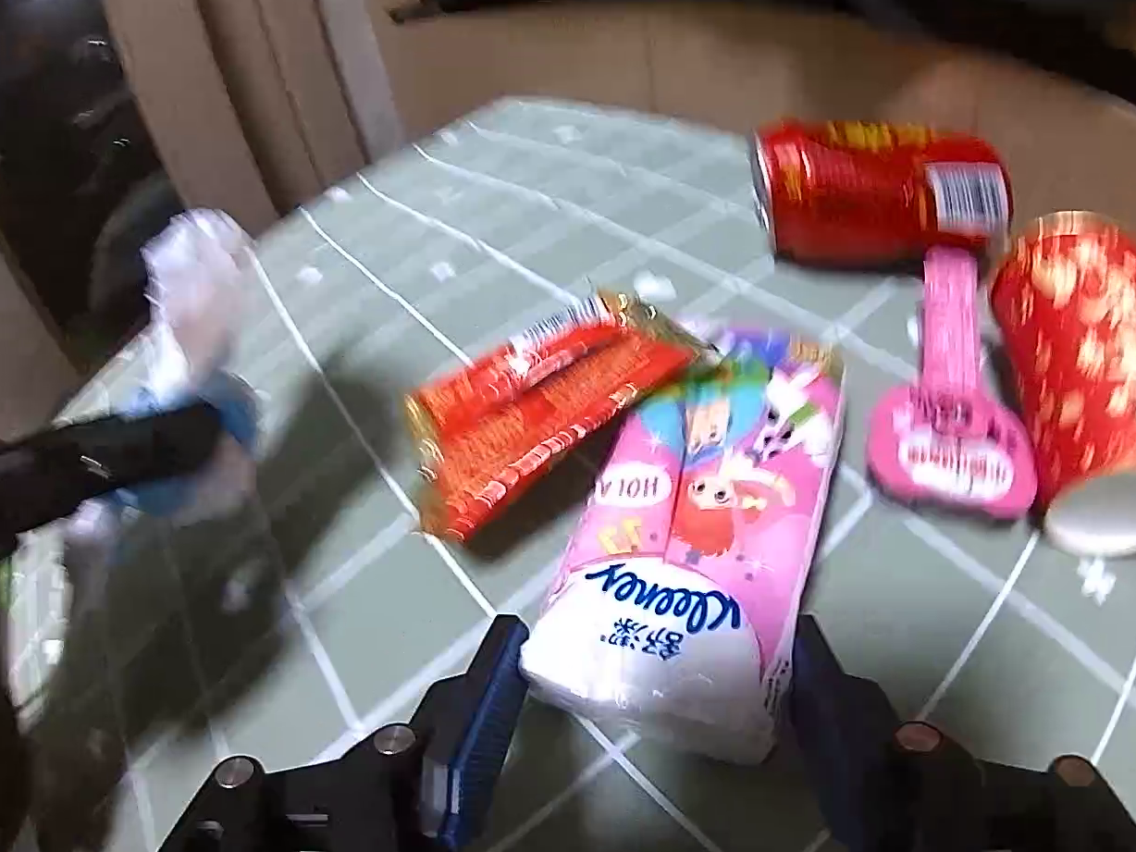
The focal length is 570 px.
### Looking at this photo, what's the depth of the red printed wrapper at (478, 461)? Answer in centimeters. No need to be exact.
About 14 centimeters.

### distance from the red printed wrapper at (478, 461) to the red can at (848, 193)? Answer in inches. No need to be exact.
About 6 inches.

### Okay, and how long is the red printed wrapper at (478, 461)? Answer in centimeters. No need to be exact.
About 8 centimeters.

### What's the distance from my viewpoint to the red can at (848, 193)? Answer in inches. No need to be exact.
About 7 inches.

